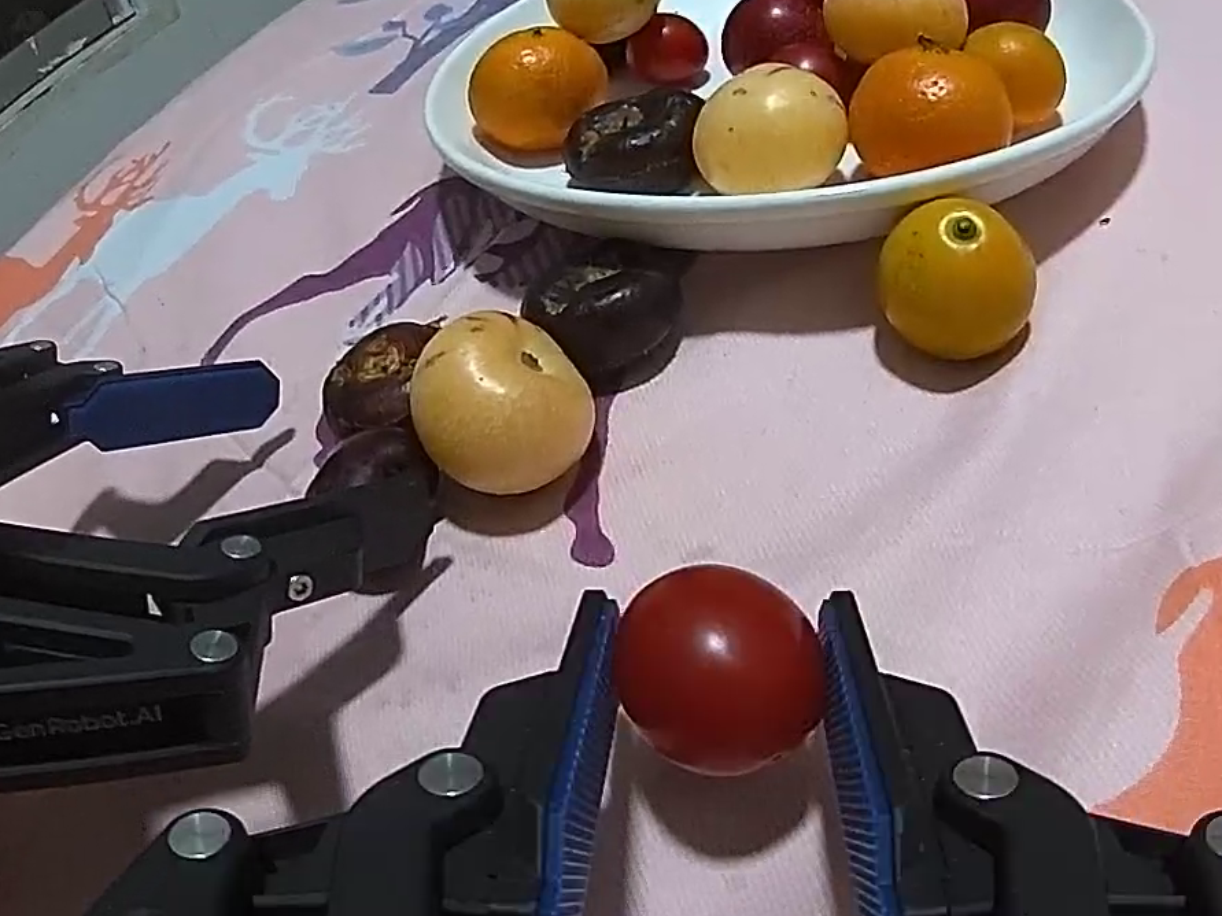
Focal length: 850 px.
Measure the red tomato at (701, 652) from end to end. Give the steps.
True span ≈ 3.0 cm
Opposite edges: (640, 591), (795, 746)
Apparent span = √((795 - 640)² + (746 - 591)²) = 219 px
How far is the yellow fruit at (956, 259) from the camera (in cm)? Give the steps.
True span ≈ 3.6 cm
Opposite edges: (956, 198), (956, 359)
Apparent span = 359 - 198 = 161 px
Depth = focal length · true span / apparent span = 850 · 3.6 / 161 = 19.0 cm
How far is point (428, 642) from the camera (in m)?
0.163
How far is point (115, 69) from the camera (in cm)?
107.3
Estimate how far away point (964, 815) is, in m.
0.071
